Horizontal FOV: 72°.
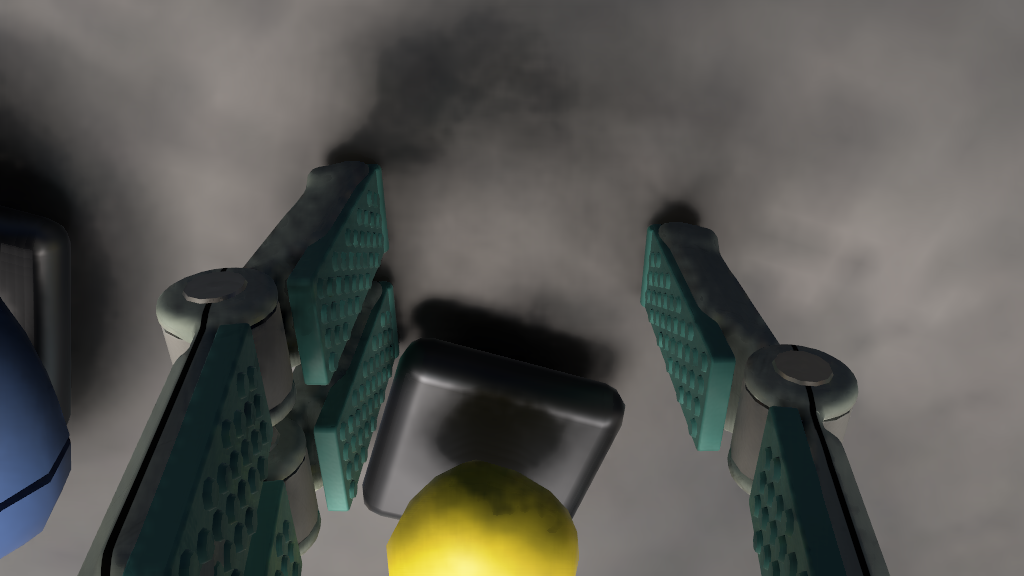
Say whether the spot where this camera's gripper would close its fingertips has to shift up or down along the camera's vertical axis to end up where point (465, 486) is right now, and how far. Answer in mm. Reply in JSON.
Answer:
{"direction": "down", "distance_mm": 32}

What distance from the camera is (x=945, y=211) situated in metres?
0.14

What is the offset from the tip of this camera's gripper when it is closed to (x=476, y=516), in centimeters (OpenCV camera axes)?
(-0.7, 3.6, -1.0)

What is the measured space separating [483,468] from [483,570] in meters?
0.02

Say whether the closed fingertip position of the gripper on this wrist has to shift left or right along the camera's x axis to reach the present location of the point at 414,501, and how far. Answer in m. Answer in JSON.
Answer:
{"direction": "left", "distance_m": 0.020}

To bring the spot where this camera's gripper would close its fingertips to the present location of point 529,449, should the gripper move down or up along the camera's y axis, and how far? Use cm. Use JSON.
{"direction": "down", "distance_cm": 3.1}

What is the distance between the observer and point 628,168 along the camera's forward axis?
0.452 ft

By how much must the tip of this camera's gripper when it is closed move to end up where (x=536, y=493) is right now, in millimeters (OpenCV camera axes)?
(4, 35, -1)

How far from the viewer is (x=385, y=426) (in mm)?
152

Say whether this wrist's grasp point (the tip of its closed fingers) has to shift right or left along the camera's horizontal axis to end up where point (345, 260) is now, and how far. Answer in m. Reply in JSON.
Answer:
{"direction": "left", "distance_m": 0.027}

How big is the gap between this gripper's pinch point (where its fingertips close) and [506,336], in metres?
0.03

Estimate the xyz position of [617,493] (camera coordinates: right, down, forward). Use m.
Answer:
(0.027, 0.053, 0.183)

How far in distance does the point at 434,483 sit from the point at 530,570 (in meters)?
0.02

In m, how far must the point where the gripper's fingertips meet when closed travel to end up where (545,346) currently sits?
0.03

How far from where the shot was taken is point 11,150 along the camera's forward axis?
5.39 inches

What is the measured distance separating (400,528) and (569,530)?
0.103 feet

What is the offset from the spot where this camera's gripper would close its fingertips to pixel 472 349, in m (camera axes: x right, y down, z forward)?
(-0.009, 0.010, 0.016)

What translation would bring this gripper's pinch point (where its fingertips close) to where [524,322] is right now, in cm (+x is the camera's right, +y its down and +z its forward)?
(0.2, 0.4, 2.4)

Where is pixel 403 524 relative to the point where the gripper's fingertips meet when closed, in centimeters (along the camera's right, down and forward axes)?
(-2.1, 4.1, -0.1)

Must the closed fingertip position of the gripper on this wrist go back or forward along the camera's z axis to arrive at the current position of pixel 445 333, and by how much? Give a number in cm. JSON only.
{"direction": "forward", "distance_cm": 2.5}
